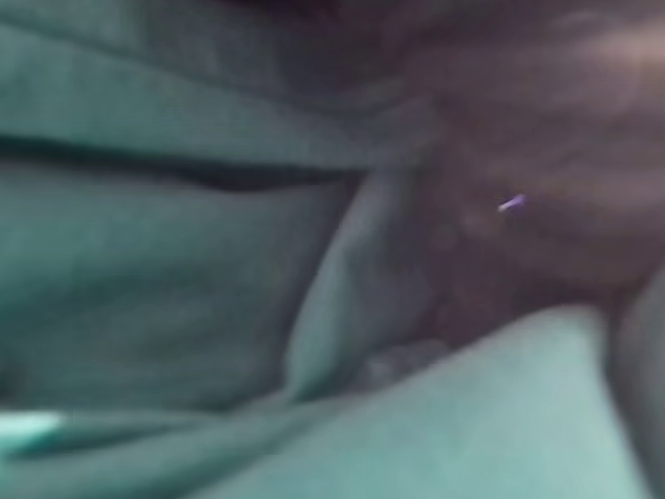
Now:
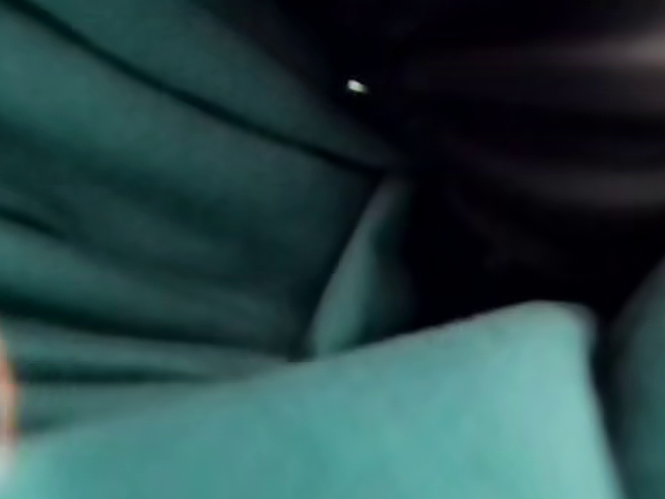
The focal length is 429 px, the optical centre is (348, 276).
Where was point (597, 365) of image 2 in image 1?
on the gripper
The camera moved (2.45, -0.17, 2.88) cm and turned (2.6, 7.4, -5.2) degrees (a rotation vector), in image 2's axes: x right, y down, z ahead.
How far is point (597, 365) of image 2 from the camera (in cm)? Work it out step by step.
Same point in image 1: it moves with the camera, so can't triangulate
Estimated depth ≈ 6.1 cm
